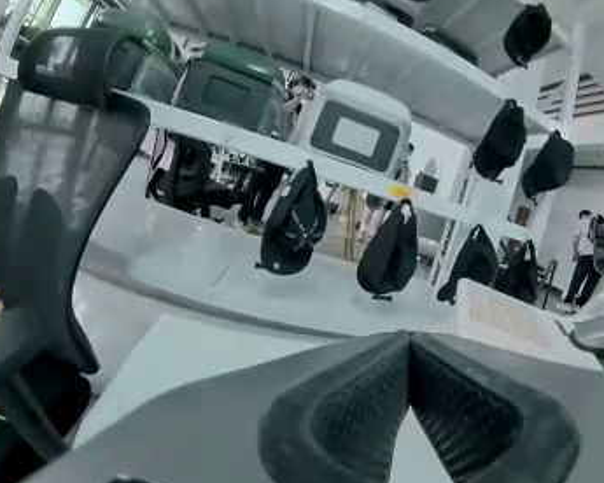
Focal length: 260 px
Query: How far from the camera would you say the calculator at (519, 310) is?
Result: 17.1cm or so.
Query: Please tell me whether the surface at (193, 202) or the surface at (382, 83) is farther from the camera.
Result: The surface at (193, 202).
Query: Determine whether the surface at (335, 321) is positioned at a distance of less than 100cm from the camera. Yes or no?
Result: Yes.
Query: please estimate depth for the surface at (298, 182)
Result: I'd estimate 61.2cm.
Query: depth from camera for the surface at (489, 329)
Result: About 14.8cm.
